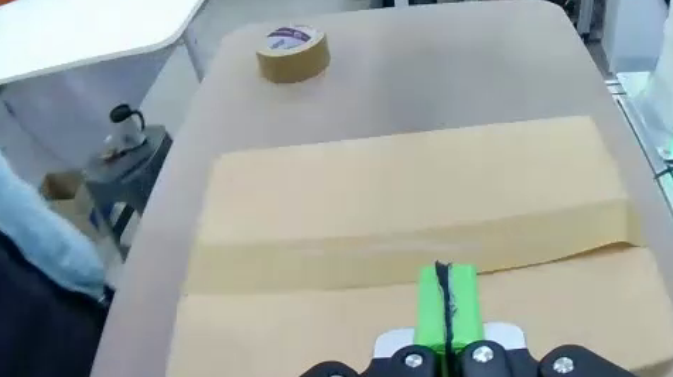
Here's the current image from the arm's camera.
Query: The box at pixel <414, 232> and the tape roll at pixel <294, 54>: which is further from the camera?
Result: the tape roll
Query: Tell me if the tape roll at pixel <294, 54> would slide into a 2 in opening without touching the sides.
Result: no
